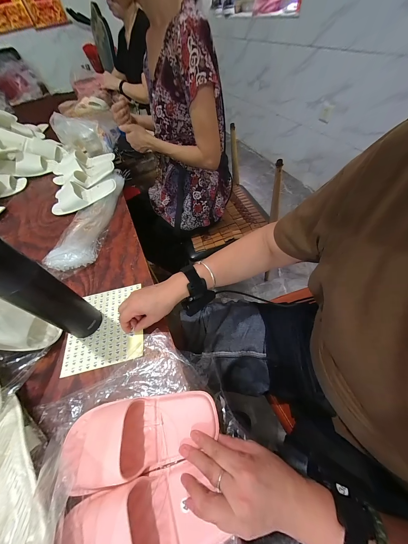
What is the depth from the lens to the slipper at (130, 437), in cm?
28.8
